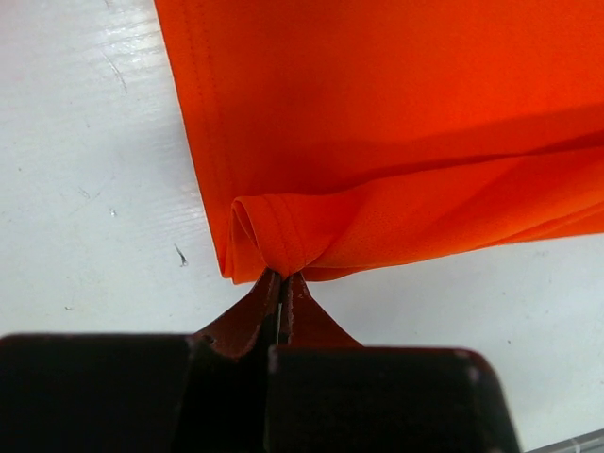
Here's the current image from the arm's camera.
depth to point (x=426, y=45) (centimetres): 17
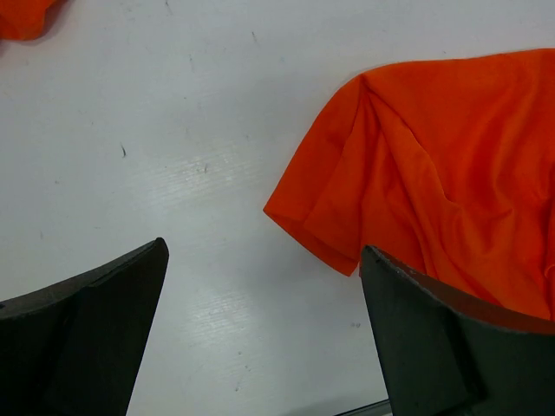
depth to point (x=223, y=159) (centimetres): 33
